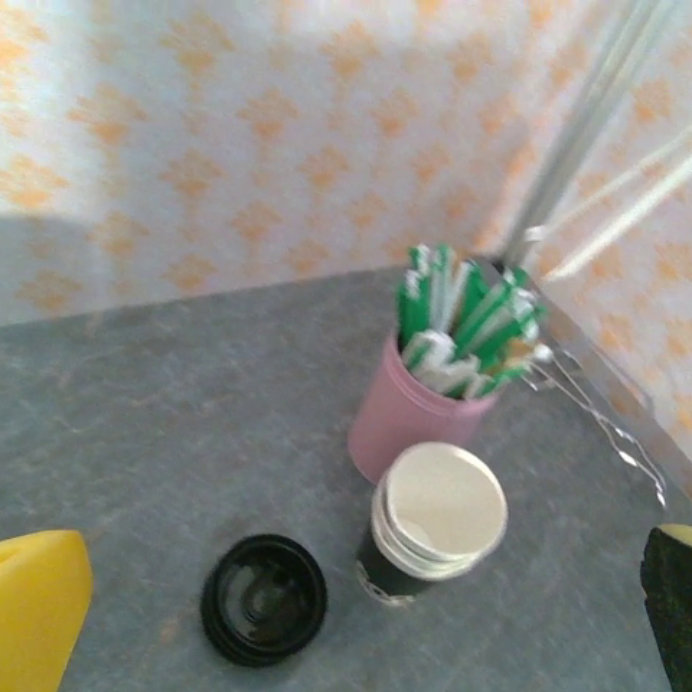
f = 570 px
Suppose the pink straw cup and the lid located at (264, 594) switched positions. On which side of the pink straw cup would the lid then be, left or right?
right
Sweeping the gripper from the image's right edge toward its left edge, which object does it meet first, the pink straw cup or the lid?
the pink straw cup
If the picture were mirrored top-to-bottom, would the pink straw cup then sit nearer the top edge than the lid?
no
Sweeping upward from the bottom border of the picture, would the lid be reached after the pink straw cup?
no
